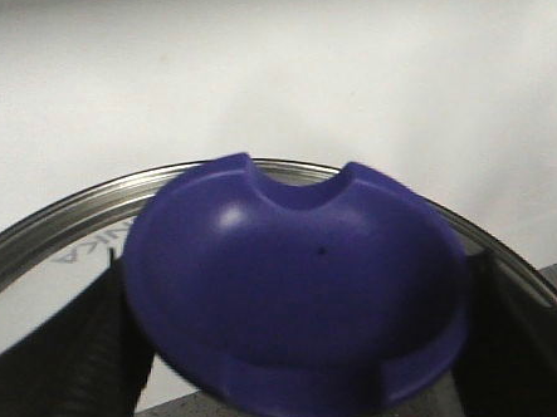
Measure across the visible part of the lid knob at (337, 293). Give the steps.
Actual span ~ 5.6 cm
Endpoints: (123, 274), (467, 305)
Span in the image = sqrt((467 - 123)**2 + (305 - 274)**2) = 345 px
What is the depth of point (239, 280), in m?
0.11
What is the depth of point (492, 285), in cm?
9.7
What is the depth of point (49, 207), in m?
0.18
